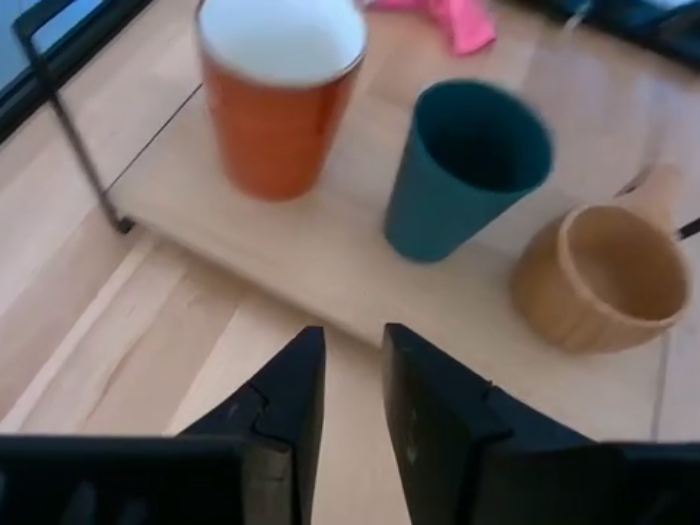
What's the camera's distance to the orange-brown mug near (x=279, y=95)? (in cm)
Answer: 24.0 cm.
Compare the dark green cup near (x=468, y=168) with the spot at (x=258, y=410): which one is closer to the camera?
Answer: The spot at (x=258, y=410) is nearer.
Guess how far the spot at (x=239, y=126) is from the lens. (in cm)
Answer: I'd estimate 26.8 cm.
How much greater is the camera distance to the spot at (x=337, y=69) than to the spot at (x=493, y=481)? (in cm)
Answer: The gap is 19.1 cm.
